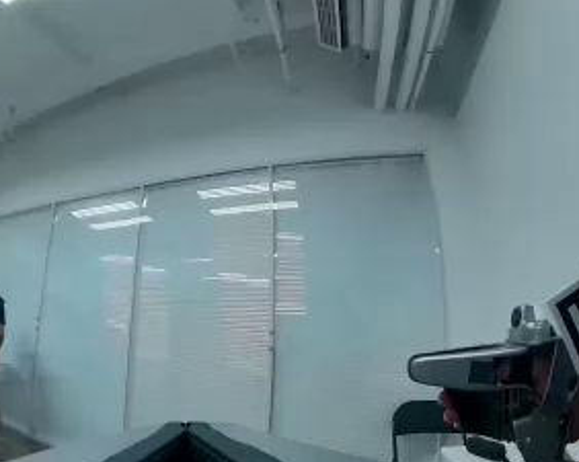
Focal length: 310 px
What depth does the camera see the point at <155, 97> at? -> roughly 2.82 m
Looking from the camera, how much further away is the point at <319, 74> than the point at <103, 421>? -> roughly 0.79 m
Give an estimate of the distance between the point at <155, 97> and the point at <216, 300>. -> roughly 2.14 m
What's the distance to the point at <358, 58> from the camera position? -> roughly 2.61 m
Measure how far the point at <319, 74> and the point at <103, 421> are from each other. -> roughly 3.43 m
